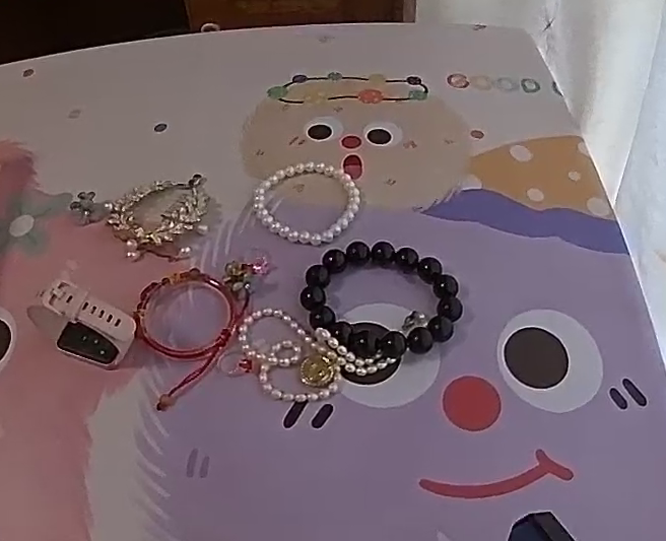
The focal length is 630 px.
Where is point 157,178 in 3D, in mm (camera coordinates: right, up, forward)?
(-133, 73, 466)

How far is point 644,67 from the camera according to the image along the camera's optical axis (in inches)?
14.86

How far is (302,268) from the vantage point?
409 mm

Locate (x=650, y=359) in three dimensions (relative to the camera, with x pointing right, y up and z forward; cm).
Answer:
(20.8, -5.1, 36.4)

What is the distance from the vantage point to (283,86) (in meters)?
0.534

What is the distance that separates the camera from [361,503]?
1.027 ft

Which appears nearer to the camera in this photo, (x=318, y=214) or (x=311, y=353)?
(x=311, y=353)

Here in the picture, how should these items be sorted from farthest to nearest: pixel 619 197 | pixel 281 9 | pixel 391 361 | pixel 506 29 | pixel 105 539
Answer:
pixel 281 9 → pixel 506 29 → pixel 619 197 → pixel 391 361 → pixel 105 539

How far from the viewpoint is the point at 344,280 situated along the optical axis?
0.402 m

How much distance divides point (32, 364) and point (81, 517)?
0.113 m

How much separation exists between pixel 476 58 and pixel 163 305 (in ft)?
1.225

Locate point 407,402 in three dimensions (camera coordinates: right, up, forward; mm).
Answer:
(43, -74, 349)

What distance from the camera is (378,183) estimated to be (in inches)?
17.97

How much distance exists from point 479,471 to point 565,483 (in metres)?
0.052

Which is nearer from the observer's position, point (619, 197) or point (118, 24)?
point (619, 197)

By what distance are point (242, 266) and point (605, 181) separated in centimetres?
29.2

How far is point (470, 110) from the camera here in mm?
510

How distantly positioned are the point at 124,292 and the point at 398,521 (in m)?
0.229

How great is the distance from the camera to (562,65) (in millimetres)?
515

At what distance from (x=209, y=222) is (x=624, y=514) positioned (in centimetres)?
33.1

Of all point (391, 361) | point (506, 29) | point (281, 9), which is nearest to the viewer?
point (391, 361)

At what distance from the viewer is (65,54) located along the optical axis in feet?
1.953

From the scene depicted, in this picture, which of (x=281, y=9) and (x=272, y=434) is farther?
(x=281, y=9)
